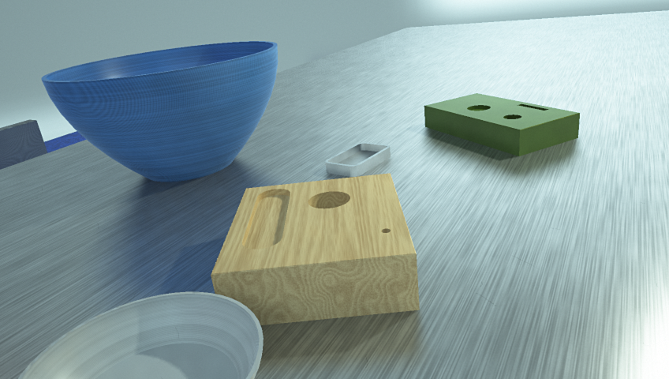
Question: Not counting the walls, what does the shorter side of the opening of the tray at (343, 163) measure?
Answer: 3.5 centimetres

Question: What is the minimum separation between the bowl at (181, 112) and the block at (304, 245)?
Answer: 11.1 centimetres

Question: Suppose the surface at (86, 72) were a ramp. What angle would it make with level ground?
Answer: 84°

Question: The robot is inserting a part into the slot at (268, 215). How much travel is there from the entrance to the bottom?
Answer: 0.5 centimetres

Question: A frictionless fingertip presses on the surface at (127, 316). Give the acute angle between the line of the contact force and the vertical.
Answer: 65°

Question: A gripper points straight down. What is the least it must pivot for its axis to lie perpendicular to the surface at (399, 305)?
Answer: 90°

